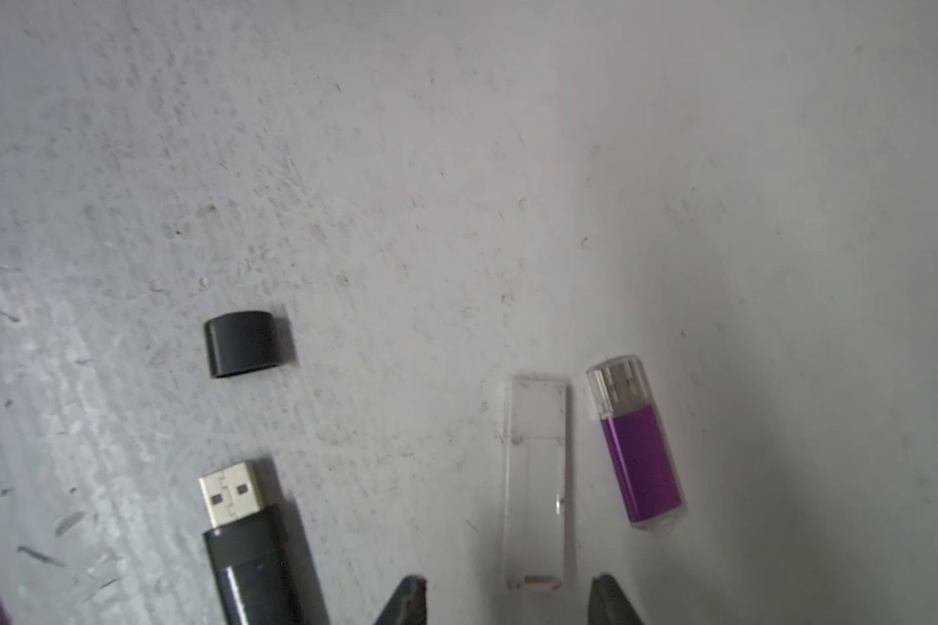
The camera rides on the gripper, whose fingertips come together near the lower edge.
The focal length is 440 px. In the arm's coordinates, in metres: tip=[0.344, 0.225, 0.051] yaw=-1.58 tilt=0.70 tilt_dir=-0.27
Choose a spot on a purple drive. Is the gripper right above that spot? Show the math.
Purple drive: pixel (638, 449)
Where the gripper would land: (483, 561)
Error right in the image ≈ 0.047 m
Error up in the image ≈ 0.030 m
Image right, in the arm's axes = (cos(yaw), sin(yaw)) = (cos(-1.58), sin(-1.58)) = (-0.009, -1.000)
Image up, in the arm's axes = (-sin(yaw), cos(yaw)) = (1.000, -0.009)
Move = error right * image right + error up * image up = 0.047 * (-0.009, -1.000) + 0.030 * (1.000, -0.009) = (0.030, -0.047) m
New position = tip + move = (0.344, 0.225) + (0.030, -0.047) = (0.374, 0.178) m
Length of the move = sqrt(0.030^2 + (-0.047)^2) = 0.056 m
Lined up (within 0.02 m)? 0.056 >= 0.02, so no
